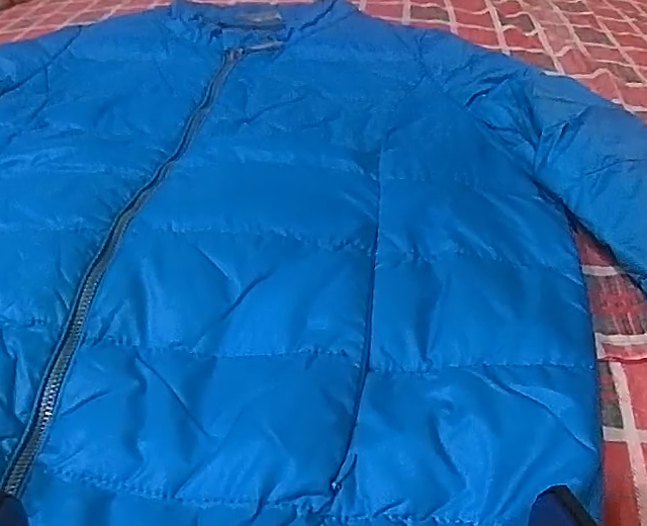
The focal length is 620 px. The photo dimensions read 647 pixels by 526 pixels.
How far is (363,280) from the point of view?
0.921 ft

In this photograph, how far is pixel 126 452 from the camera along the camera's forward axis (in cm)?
21.8

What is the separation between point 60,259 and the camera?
0.29 meters

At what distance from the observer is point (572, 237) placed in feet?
1.02

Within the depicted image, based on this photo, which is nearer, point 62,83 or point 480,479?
point 480,479

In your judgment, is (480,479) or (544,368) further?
(544,368)

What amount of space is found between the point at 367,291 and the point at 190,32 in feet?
1.21

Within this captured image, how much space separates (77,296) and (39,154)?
15.5 centimetres

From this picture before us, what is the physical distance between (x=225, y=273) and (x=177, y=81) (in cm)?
25.0

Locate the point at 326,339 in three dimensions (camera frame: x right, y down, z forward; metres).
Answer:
(0.001, 0.032, 0.256)

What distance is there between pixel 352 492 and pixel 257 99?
1.026 feet

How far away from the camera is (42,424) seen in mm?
227

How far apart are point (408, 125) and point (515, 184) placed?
3.68 inches

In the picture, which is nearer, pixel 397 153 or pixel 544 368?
pixel 544 368

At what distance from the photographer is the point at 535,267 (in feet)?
0.95

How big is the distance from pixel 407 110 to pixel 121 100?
0.21m

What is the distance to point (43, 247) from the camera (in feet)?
0.97

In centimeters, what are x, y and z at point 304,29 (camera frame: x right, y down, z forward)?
(-1.4, -21.2, 53.7)

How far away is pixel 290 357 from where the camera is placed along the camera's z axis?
250mm

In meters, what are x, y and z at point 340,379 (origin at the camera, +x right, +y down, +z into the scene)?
(0.007, 0.046, 0.243)

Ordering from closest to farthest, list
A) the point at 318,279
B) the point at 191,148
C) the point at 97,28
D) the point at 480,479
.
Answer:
the point at 480,479 → the point at 318,279 → the point at 191,148 → the point at 97,28

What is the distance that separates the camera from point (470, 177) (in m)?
0.35

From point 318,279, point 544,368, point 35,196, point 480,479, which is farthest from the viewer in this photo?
point 35,196
